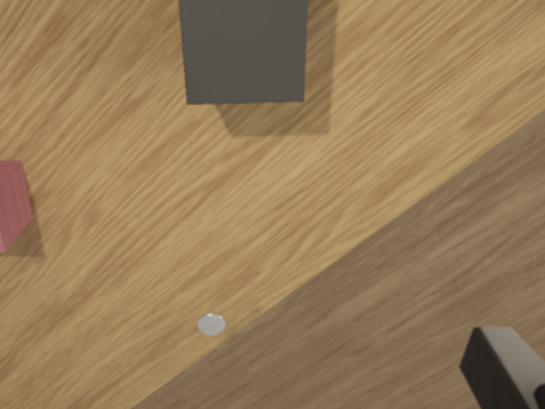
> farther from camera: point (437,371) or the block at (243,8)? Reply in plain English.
Out of point (437,371) and the block at (243,8), the one further from the camera is point (437,371).
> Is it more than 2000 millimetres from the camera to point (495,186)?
Nope.
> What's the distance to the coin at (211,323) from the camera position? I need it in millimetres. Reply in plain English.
The picture puts the coin at (211,323) at a depth of 408 millimetres.
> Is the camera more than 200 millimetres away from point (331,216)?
Yep.
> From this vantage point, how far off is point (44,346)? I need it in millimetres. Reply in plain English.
From the lens, point (44,346) is about 412 millimetres away.
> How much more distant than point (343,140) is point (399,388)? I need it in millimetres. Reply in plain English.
Measured from the camera, point (399,388) sits behind point (343,140) by 1255 millimetres.
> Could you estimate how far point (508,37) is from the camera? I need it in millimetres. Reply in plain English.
From where the picture was taken, point (508,37) is about 309 millimetres away.
